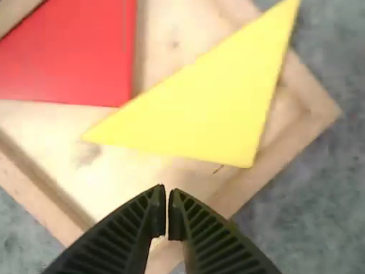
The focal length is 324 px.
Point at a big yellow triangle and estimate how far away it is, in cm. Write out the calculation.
Pixel: (209, 109)
Endpoints: (189, 64), (253, 161)
Apparent span = √((253 - 189)² + (161 - 64)²) = 116 px
Actual span ≈ 5.1 cm
Distance = focal length × actual span / apparent span = 324 × 5.1 / 116 = 14.2 cm
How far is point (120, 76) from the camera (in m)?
0.14
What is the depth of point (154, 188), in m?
0.12
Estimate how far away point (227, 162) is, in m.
0.15
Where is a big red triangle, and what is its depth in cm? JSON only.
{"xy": [69, 44], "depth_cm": 13.9}
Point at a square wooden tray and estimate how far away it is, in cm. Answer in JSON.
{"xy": [33, 189], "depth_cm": 13.6}
